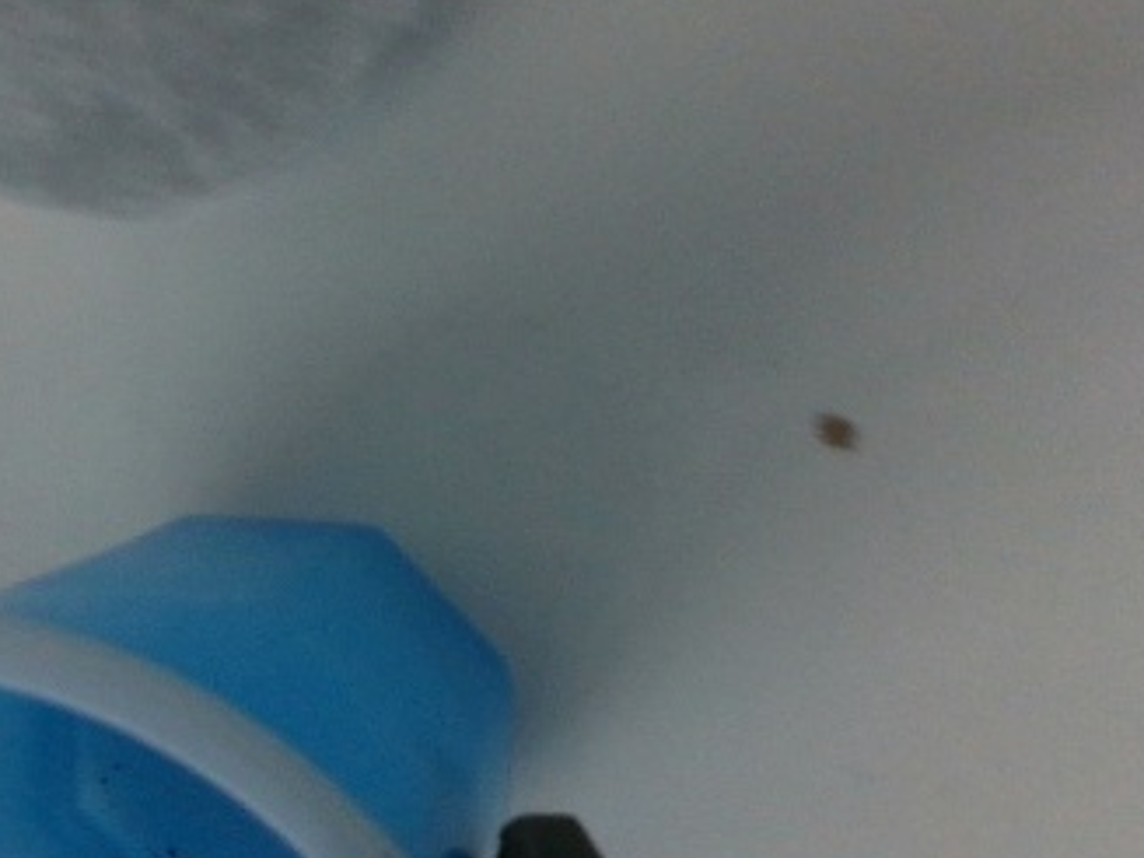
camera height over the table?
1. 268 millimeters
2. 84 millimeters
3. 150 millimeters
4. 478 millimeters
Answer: 3.
